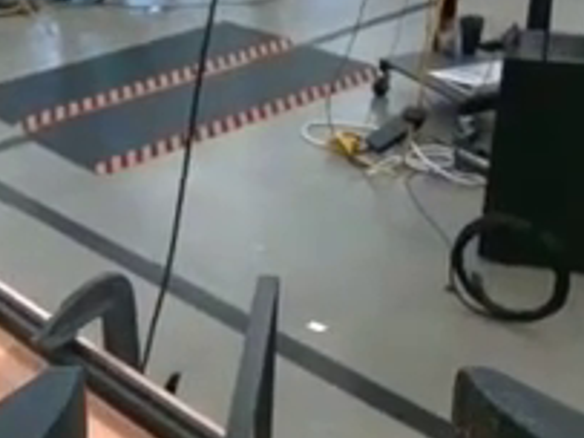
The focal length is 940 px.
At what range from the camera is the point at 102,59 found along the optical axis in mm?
4054

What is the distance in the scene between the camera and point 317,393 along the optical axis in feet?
6.79

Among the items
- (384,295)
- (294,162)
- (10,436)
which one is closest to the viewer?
(10,436)

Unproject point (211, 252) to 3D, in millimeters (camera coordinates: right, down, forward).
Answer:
(-235, 94, 2633)

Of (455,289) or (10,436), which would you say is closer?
(10,436)

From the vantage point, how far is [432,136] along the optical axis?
3.35 m

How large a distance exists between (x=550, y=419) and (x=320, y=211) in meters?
2.77

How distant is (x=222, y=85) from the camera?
3.84 metres

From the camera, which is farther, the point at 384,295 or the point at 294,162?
the point at 294,162

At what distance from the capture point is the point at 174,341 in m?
2.25

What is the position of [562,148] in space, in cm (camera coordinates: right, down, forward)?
(63.8, -16.7, 233.0)

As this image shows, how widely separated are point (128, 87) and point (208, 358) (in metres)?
1.86

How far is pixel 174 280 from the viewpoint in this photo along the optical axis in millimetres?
2486

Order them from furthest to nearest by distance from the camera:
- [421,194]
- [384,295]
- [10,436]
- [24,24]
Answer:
[24,24], [421,194], [384,295], [10,436]

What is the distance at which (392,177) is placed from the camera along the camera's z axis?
3.06 meters

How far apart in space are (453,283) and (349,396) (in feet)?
1.83

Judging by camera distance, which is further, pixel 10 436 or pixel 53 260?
pixel 53 260

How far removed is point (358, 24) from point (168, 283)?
246.0 cm

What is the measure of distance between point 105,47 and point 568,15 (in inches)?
77.81

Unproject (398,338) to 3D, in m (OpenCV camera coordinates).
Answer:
(0.245, 0.286, 2.270)

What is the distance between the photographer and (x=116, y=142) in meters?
3.26

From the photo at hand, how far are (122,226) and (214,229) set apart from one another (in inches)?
10.68

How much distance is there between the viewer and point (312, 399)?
2058 mm
